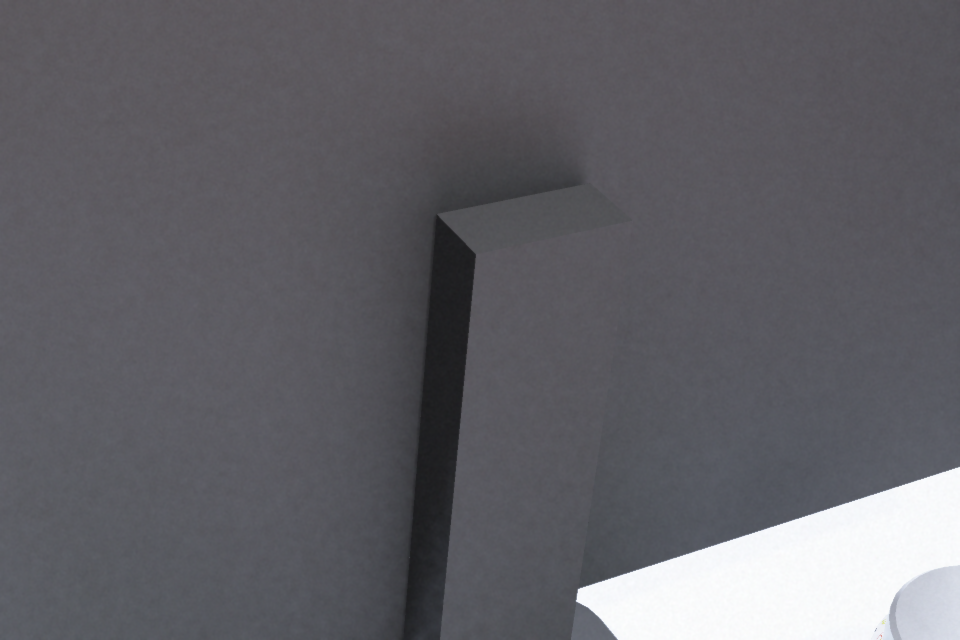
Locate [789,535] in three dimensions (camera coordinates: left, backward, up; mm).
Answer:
(-151, -863, -105)

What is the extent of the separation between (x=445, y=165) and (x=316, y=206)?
4.2 cm

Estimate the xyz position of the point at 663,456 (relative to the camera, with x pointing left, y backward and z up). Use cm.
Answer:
(-6.8, -65.2, -5.0)

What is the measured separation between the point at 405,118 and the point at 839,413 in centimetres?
25.8

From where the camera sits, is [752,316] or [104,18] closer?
[104,18]

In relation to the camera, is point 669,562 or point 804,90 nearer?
point 804,90

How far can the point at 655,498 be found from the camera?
662 millimetres

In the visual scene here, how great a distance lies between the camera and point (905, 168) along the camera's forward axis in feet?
2.078

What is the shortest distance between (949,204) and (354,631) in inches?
10.56

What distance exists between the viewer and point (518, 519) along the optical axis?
0.589 meters

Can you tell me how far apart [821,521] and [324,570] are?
356 mm

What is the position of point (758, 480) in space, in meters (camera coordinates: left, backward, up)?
(-0.108, -0.688, -0.062)

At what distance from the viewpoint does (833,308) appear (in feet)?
2.149

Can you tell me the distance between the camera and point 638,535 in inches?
26.34

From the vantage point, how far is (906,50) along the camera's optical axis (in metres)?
0.601

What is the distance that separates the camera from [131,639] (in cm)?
56.9

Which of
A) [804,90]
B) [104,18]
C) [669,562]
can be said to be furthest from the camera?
[669,562]

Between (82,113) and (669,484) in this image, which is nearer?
(82,113)

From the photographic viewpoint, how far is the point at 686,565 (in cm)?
83.8

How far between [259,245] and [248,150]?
0.105 feet

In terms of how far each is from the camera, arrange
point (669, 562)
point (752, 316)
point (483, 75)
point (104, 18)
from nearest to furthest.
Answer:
1. point (104, 18)
2. point (483, 75)
3. point (752, 316)
4. point (669, 562)

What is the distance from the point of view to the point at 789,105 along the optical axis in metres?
0.588

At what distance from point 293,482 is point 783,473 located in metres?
0.219
